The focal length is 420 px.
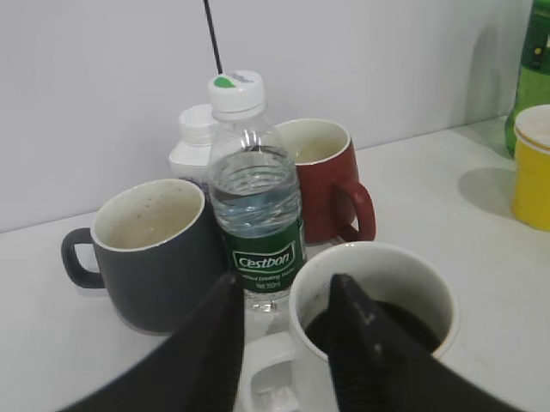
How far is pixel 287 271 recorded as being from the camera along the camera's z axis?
0.941 feet

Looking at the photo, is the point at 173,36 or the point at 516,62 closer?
the point at 173,36

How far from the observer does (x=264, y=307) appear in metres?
0.306

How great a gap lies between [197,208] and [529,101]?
320 millimetres

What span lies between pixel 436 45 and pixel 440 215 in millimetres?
182

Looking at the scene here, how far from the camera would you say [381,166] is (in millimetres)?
448

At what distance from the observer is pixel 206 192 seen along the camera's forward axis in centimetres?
31.2

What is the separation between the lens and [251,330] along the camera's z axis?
0.302m

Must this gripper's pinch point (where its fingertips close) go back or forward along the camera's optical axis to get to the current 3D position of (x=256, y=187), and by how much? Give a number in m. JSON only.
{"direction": "forward", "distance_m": 0.132}

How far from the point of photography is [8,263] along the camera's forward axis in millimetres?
392

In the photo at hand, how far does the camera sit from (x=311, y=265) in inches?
9.23

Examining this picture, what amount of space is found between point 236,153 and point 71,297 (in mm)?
204

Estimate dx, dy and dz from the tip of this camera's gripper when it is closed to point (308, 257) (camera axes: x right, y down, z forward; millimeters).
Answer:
(26, 23, 232)

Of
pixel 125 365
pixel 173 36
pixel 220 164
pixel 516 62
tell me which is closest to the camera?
pixel 220 164

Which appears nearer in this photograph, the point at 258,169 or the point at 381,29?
the point at 258,169

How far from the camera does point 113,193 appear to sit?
0.439m

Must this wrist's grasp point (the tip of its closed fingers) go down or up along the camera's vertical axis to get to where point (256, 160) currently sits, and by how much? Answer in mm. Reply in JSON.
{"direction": "up", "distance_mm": 50}

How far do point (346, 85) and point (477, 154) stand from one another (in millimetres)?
156

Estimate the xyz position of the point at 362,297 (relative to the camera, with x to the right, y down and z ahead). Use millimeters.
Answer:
(21, 25, 101)

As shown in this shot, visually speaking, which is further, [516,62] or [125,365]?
[516,62]

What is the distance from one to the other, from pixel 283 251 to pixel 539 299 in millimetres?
181

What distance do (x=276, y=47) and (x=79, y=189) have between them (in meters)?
0.239

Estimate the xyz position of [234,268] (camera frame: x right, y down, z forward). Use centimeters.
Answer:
(-2.8, 5.4, 29.4)

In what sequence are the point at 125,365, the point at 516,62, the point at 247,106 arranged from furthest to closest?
1. the point at 516,62
2. the point at 125,365
3. the point at 247,106

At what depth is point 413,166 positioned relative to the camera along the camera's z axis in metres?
0.441

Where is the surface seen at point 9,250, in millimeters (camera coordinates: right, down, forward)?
(-254, 56, 407)

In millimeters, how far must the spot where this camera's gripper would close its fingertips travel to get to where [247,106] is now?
136
